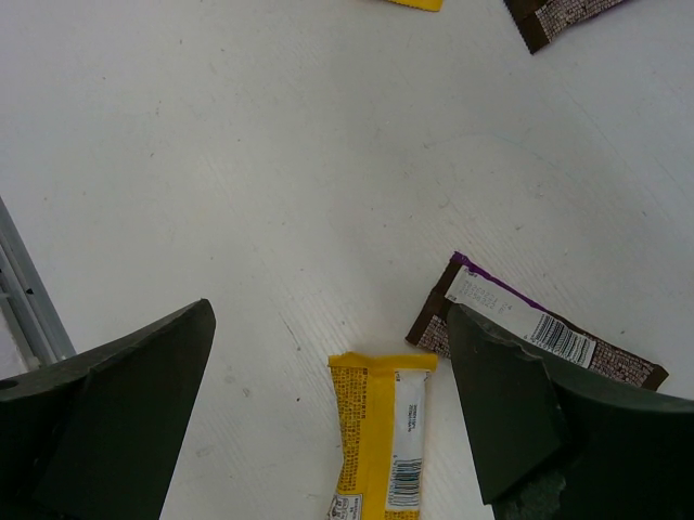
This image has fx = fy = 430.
**Depth ordering question: the point at [463, 61] in front of the point at [22, 489] relative to the camera? True or false?**
False.

**Camera-wise, the point at [21, 241] or the yellow packet @ [380, 449], which is closer?**
yellow packet @ [380, 449]

**230 millimeters — is the point at [168, 223] closer than that to the camera? True or false?**
False.

**Give the depth of the point at [462, 264] relative to the camera. Answer in millimeters. Roughly is fine. Number only.**
256

